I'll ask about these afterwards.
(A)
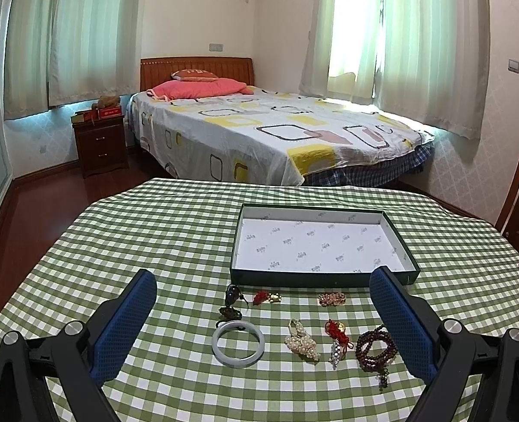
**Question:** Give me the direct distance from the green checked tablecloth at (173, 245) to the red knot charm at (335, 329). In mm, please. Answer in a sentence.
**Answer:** As the crow flies, the green checked tablecloth at (173, 245) to the red knot charm at (335, 329) is 327 millimetres.

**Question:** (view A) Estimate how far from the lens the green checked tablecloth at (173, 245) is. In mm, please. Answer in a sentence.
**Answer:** The green checked tablecloth at (173, 245) is at a depth of 487 millimetres.

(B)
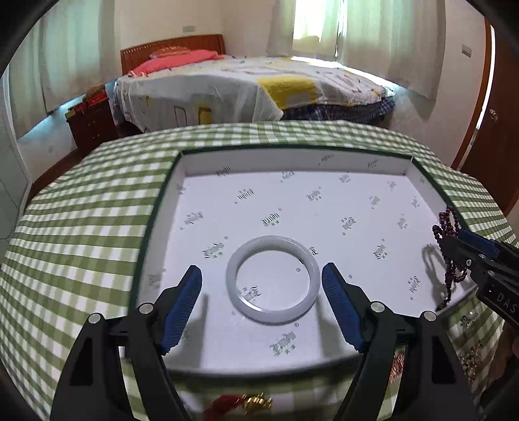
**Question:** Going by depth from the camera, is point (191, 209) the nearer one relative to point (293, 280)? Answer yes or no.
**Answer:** no

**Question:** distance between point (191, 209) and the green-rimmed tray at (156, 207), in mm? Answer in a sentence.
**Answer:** From point (191, 209) to the green-rimmed tray at (156, 207) it is 45 millimetres.

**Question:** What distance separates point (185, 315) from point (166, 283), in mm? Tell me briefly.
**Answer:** The estimated distance from point (166, 283) to point (185, 315) is 66 millimetres.

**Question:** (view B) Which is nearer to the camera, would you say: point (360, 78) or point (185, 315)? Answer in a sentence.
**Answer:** Of the two, point (360, 78) and point (185, 315), the one nearest the camera is point (185, 315).

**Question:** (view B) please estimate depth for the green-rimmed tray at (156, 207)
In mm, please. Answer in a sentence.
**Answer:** The green-rimmed tray at (156, 207) is at a depth of 148 millimetres.

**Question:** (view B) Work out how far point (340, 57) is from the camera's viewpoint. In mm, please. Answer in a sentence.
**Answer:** As far as I can tell, point (340, 57) is 1175 millimetres from the camera.

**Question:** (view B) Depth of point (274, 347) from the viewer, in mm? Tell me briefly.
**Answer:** In camera coordinates, point (274, 347) has a depth of 110 millimetres.

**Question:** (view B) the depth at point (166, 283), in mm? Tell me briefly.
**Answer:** The z-distance from the camera to point (166, 283) is 136 millimetres.

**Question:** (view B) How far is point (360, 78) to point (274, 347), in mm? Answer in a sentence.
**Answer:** The actual distance between point (360, 78) and point (274, 347) is close to 1520 millimetres.

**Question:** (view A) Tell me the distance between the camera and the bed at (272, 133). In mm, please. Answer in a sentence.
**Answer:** Seen from the camera, the bed at (272, 133) lies at a depth of 982 millimetres.

